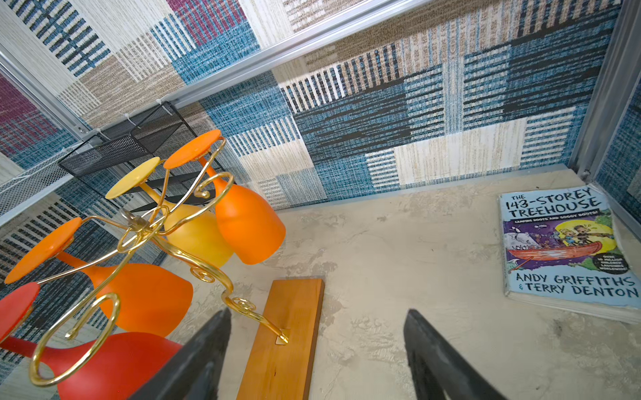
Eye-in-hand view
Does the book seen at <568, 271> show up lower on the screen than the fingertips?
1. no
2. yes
1.
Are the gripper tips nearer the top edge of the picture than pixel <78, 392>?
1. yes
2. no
1.
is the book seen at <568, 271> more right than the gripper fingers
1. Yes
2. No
1.
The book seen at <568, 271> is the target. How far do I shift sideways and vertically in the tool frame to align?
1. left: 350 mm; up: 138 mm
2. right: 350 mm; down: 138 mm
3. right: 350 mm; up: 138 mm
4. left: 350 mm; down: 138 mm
2.
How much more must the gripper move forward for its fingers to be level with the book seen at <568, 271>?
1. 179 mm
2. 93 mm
1.
